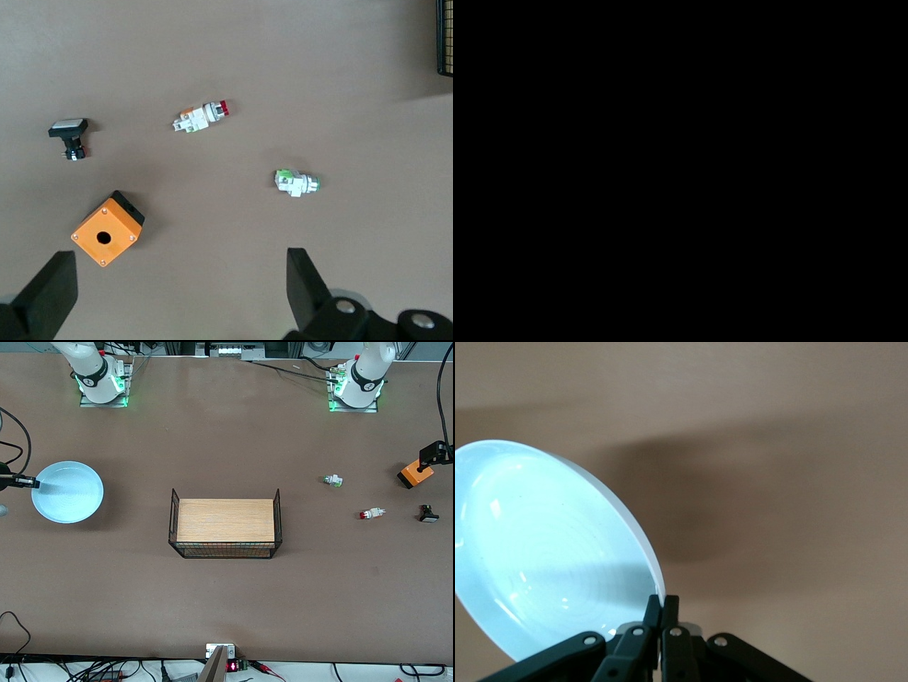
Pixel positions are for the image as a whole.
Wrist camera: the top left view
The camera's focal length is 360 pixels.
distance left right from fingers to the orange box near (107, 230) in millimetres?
139 millimetres left
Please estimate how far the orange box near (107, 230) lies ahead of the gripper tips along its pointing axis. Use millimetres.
359 millimetres
